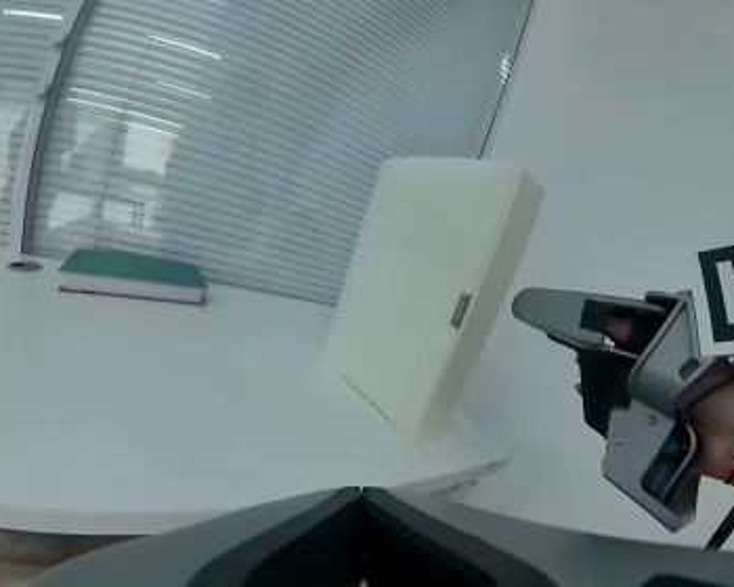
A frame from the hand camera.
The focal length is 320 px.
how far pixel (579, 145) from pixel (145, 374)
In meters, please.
~1.203 meters.

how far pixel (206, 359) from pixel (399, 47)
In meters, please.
~0.879 meters.

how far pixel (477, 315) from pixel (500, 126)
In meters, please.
~0.936 meters.

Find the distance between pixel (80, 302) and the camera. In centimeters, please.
~39.5 centimeters.

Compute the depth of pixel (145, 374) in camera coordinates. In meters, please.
~0.303 meters.

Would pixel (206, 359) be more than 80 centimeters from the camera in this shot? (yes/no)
No.

